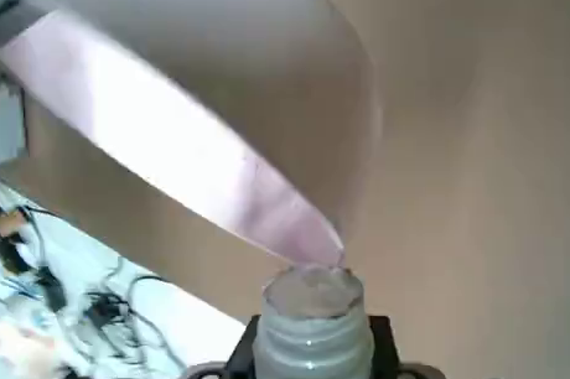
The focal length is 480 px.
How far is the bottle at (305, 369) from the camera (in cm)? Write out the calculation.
Real span ≈ 2.9 cm
Edge pixels: (255, 369), (372, 369)
Apparent span = 372 - 255 = 117 px
Depth = focal length * real span / apparent span = 480 * 2.9 / 117 = 11.9 cm
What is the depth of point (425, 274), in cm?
44.1
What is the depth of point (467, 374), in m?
0.473
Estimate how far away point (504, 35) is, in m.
0.307
